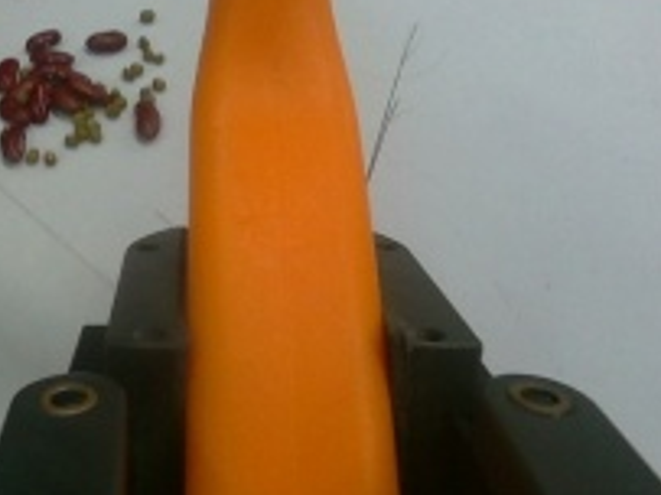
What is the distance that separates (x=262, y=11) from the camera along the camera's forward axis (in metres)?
0.11

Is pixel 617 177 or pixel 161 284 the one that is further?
pixel 617 177

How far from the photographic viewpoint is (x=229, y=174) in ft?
0.30

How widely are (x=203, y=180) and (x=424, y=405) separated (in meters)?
0.04

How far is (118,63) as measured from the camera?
26.0 centimetres

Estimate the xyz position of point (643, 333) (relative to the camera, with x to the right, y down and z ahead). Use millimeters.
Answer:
(96, 27, 244)

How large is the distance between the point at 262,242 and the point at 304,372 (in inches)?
0.69

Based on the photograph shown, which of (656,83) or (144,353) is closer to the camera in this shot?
(144,353)

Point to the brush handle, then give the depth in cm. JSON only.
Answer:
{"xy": [281, 262], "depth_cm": 8.7}

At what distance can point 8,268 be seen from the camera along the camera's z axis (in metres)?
0.20

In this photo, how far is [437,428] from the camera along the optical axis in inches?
3.21

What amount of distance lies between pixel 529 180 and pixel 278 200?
0.20 meters

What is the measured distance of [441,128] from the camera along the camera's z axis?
27.8 cm

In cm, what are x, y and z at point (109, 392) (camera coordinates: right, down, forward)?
(-2.3, 1.5, 7.0)

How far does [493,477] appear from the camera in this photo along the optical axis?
72mm

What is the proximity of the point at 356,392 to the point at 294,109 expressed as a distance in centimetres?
4.2

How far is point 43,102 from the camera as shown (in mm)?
236

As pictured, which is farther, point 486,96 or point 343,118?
point 486,96
